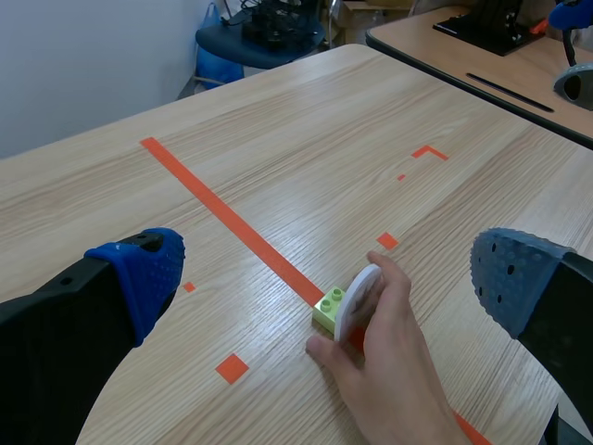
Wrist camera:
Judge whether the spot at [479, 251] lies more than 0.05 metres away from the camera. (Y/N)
Y

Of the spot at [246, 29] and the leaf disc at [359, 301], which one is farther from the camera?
the spot at [246, 29]

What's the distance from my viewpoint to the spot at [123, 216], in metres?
0.402 metres

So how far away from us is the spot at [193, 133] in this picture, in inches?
20.3 inches

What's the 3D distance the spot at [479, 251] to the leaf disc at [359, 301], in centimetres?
20.0 centimetres

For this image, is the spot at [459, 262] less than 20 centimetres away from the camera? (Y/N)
N

